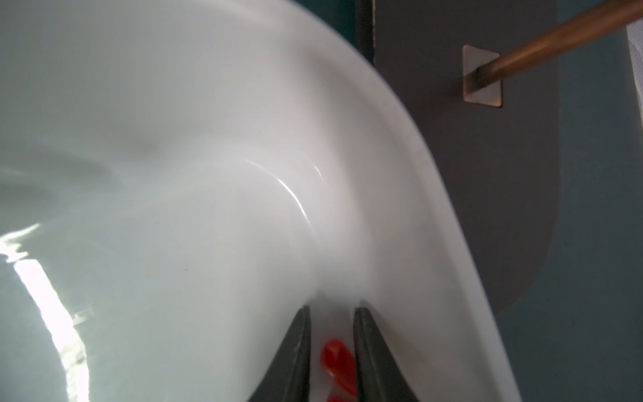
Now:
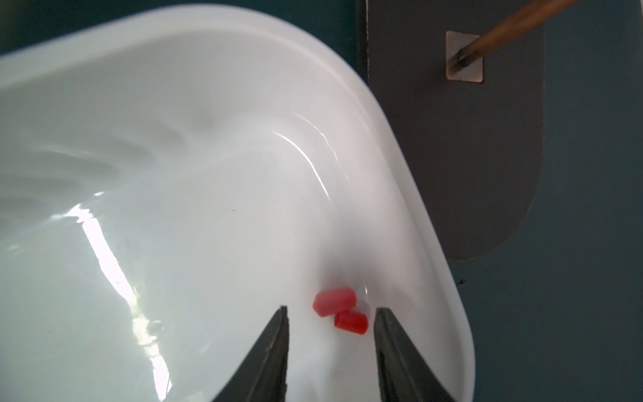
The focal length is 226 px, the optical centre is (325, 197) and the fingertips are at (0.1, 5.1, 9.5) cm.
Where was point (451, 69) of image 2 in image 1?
[468, 89]
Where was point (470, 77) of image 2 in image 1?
[487, 101]
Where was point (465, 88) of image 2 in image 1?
[483, 113]
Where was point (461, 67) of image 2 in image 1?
[478, 88]
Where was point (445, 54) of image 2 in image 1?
[462, 71]
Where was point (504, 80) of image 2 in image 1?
[522, 106]
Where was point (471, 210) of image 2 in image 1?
[490, 255]
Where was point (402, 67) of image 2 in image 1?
[415, 83]
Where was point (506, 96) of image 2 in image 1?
[524, 124]
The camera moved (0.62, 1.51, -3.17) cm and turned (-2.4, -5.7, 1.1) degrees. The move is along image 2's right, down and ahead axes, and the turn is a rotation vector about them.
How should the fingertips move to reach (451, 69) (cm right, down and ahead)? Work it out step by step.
Match in image 1: (468, 89)
Lens distortion: small
With the camera's turn undone = (468, 89) rotated by (2.4, 5.7, -1.1) degrees = (503, 65)
Parallax in x = 503 − 451 = 52 px
Pixels from centre = 503 − 325 = 178 px
Depth = (focal length × move right − pixels from centre × move ahead) ÷ parallax = (226 × 0.62 − 178 × (-3.17)) ÷ 52 = (140.12 − (-564.26)) ÷ 52 = 704.38 ÷ 52 = 13.5 cm
Right of the camera ≈ 7.5 cm
Down from the camera ≈ -7.1 cm
From the fingertips = (right, down, depth) − fingertips = (7.5, -7.1, 13.5) − (0.1, 5.1, 9.5) = (7.4, -12.2, 4.0) cm
Between the fingers? no
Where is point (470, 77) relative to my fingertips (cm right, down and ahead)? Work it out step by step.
Match in image 1: (487, 101)
Lens distortion: small
With the camera's turn undone = (487, 101) rotated by (2.4, 5.7, -1.1) degrees = (525, 77)
Parallax in x = 525 − 470 = 55 px
Pixels from centre = 525 − 325 = 200 px
Depth = (focal length × move right − pixels from centre × move ahead) ÷ parallax = (226 × 0.62 − 200 × (-3.17)) ÷ 55 = (140.12 − (-634)) ÷ 55 = 774.12 ÷ 55 = 14.1 cm
Right of the camera ≈ 9.0 cm
Down from the camera ≈ -6.9 cm
From the fingertips = (right, down, depth) − fingertips = (9.0, -6.9, 14.1) − (0.1, 5.1, 9.5) = (8.9, -12.0, 4.6) cm
Between the fingers? no
